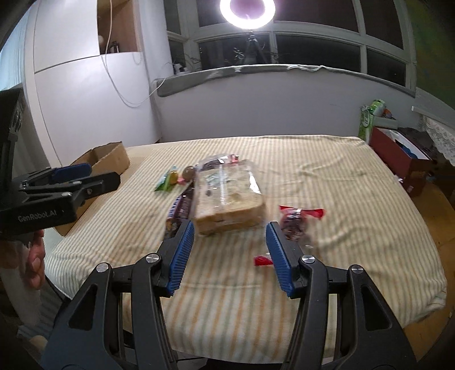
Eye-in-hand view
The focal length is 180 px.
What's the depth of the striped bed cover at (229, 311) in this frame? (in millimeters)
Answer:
I'd say 122mm.
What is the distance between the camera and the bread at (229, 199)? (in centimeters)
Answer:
About 19.5cm from the camera.
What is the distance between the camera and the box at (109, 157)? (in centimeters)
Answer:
That's 31.1cm.
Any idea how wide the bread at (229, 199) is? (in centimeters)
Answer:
I'd put it at 7.6cm.
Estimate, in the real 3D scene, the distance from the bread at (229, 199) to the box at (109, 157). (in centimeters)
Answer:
My estimate is 28.8cm.
